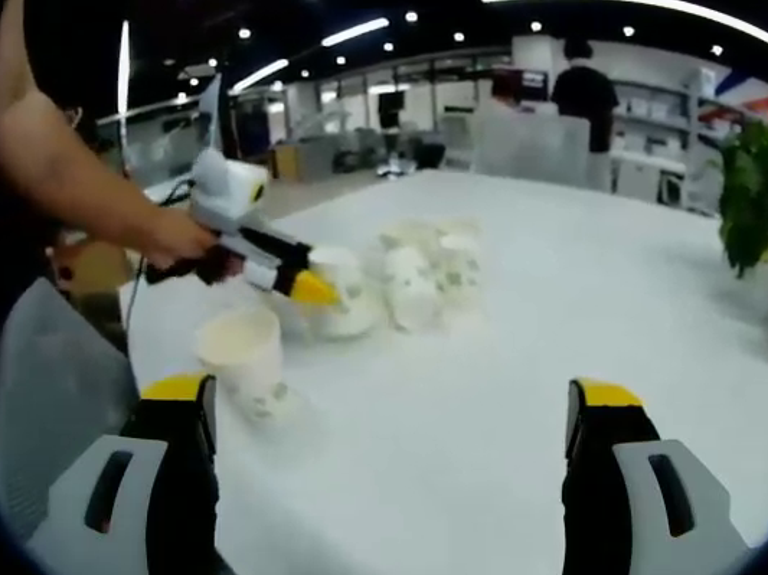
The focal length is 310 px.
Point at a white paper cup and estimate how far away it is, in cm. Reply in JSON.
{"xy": [411, 293], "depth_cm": 32.4}
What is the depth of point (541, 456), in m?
0.172
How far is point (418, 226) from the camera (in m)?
0.411
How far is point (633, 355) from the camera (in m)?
0.240
